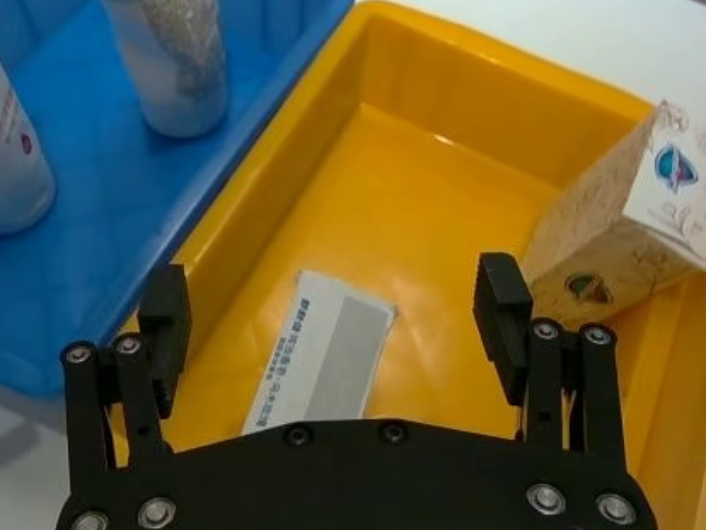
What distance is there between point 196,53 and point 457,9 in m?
0.20

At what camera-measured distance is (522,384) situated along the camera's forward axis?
0.16 meters

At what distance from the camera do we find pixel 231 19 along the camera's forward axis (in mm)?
364

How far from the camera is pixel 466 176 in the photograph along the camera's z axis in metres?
0.35

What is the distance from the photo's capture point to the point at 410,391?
307 millimetres

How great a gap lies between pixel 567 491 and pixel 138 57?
0.26 metres

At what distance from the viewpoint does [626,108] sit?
29.8 centimetres

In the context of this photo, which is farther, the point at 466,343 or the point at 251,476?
the point at 466,343

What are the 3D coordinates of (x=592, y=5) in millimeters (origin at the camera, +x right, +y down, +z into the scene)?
(154, -168, 430)

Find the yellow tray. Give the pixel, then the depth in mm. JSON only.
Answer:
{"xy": [442, 164], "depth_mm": 356}

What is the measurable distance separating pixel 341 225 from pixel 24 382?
166 millimetres

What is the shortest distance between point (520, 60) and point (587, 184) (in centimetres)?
6.4

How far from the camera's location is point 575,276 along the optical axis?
275mm

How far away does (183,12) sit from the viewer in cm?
26.6

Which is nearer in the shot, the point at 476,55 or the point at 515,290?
the point at 515,290

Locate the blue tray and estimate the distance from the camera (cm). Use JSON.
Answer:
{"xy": [253, 45], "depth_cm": 37.2}

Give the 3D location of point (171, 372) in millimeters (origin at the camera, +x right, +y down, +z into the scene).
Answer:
(-41, 24, 151)

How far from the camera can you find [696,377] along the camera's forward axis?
219mm

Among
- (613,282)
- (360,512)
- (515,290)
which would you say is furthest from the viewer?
(613,282)
